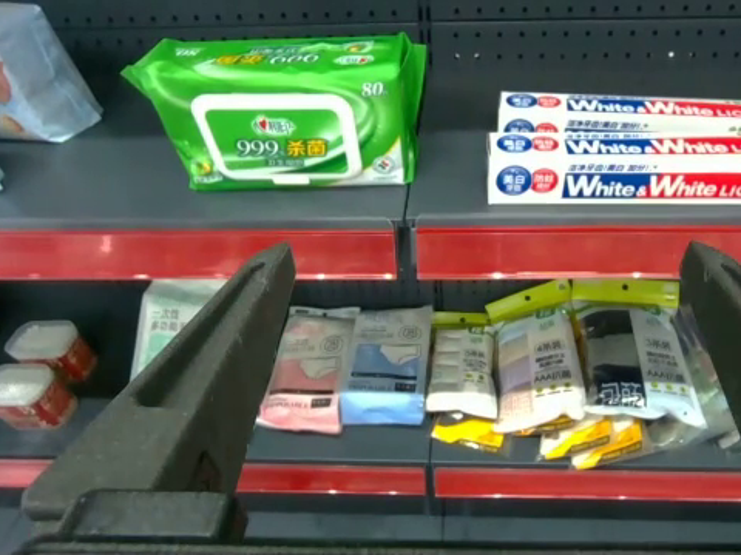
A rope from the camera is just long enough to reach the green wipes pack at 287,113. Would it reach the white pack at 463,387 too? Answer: No.
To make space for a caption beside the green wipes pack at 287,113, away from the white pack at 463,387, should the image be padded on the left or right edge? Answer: Left.
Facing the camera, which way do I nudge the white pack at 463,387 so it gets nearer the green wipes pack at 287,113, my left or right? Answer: Right.
